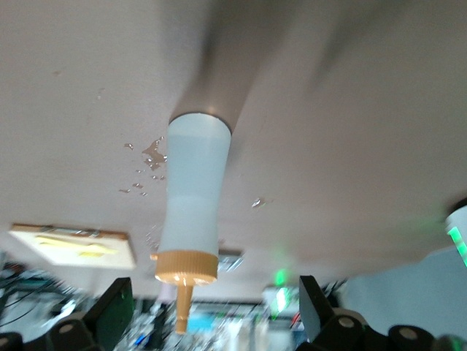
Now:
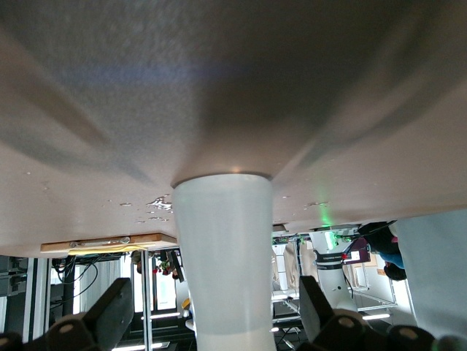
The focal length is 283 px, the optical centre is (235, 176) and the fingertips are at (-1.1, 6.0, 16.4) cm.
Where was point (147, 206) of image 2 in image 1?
[140, 157]
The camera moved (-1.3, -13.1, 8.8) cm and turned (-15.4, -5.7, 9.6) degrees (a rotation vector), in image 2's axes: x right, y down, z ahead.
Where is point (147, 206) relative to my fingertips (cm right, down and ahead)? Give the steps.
In image 1: (140, 157)
Lens distortion: small
Without the rotation = (140, 157) rotated by (15.4, 5.7, -9.6) degrees = (158, 94)
Parallax in y = 94 - 206 = -112 px
Pixels from centre = 94 - 176 = -82 px
Depth = (focal length × move down - pixels from centre × move ahead) / parallax = (283 × (-13.1) - (-82) × 8.8) / (-112) = (-3707.3 - (-721.6)) / (-112) = -2985.7 / (-112) = 26.7 cm
Right of the camera = (x - centre x) × depth / focal length = (147 - 235) × 26.7 / 283 = -8.3 cm
Down from the camera = (y - centre y) × depth / focal length = (206 - 176) × 26.7 / 283 = 2.8 cm
From the fingertips = (right, down, depth) - fingertips = (-8.3, 2.8, 26.7) - (-1.1, 6.0, 16.4) = (-7.2, -3.2, 10.3) cm
Would the fingertips close on that exact spot? no
